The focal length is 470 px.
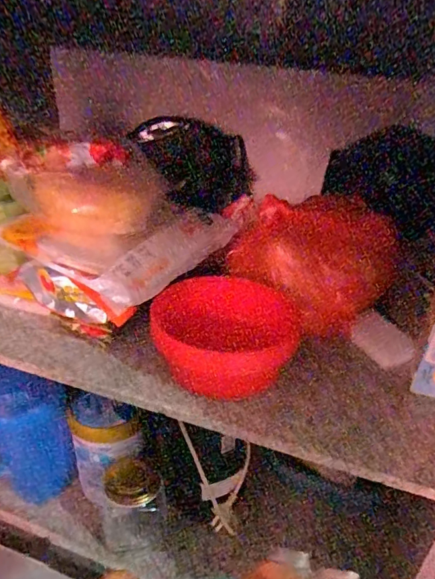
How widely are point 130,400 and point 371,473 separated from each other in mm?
274

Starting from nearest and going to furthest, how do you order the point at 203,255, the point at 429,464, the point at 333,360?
the point at 429,464
the point at 333,360
the point at 203,255

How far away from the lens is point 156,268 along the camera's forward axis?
604 millimetres

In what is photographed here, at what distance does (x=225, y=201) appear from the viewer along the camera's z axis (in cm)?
79.8

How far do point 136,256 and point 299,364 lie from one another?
244mm

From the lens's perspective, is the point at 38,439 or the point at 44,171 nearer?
the point at 44,171

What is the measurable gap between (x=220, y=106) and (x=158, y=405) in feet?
1.84

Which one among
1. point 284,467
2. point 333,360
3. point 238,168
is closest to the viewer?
point 333,360

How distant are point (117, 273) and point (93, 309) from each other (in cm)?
6.5

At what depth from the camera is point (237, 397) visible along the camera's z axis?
529 mm

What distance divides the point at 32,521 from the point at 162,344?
478 mm

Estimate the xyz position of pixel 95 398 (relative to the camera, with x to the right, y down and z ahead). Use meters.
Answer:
(-0.193, 0.175, 0.732)

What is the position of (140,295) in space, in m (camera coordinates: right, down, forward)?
(-0.092, 0.009, 0.567)

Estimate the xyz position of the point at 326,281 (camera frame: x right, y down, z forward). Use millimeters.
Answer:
(154, -9, 659)

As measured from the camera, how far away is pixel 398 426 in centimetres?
49.8

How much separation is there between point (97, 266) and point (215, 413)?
0.23 m

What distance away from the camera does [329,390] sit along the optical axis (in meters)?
0.54

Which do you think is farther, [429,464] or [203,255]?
[203,255]

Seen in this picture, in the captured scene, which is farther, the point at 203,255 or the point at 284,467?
the point at 284,467

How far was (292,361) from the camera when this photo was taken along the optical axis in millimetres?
566

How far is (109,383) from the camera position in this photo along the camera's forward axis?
548mm

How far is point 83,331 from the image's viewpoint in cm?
62.3

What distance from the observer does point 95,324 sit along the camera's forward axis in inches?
24.22
